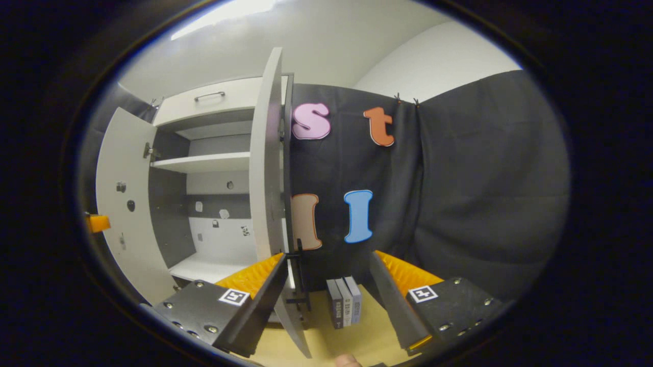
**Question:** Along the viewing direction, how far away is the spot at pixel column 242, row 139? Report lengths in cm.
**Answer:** Looks like 60.0cm.

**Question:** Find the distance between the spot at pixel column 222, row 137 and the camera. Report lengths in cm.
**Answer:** Depth: 57.8cm.

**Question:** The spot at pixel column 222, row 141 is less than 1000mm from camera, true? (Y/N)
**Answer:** Y

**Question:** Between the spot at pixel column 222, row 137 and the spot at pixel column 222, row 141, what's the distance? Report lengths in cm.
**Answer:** 2.3cm or so.

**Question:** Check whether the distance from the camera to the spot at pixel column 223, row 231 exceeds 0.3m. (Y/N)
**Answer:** Y

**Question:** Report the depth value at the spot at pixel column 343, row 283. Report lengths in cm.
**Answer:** Looks like 49.6cm.

